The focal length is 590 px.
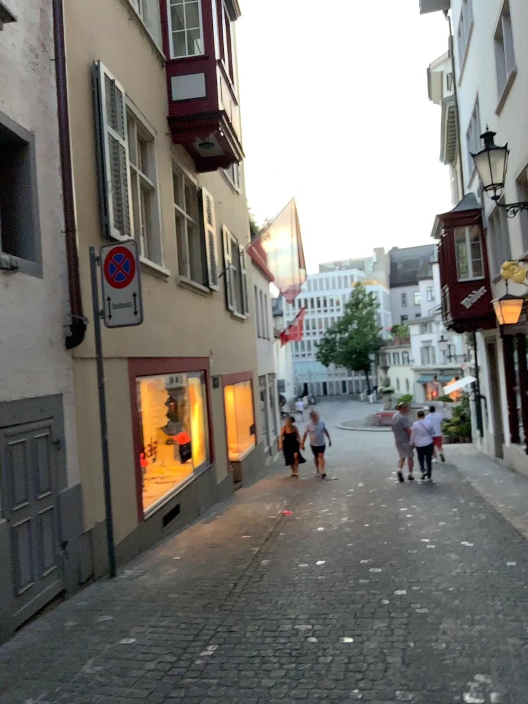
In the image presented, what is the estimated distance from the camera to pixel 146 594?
491cm

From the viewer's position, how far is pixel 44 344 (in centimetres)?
466

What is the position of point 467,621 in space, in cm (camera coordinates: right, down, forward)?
(136, 184, 391)

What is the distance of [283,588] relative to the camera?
4812mm

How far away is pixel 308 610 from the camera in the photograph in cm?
427

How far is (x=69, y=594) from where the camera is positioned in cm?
498

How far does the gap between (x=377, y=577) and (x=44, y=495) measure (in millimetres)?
2795

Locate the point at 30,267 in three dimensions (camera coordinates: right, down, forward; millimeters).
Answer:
(-1756, -586, 4461)

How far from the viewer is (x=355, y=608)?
4254 mm

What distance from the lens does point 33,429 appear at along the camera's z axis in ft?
14.9

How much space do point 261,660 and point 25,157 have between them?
12.5 feet

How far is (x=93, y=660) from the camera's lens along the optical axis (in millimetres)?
3602

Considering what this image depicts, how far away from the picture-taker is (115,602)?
4727 millimetres

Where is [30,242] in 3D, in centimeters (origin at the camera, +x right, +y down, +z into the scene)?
(-175, -77, 445)
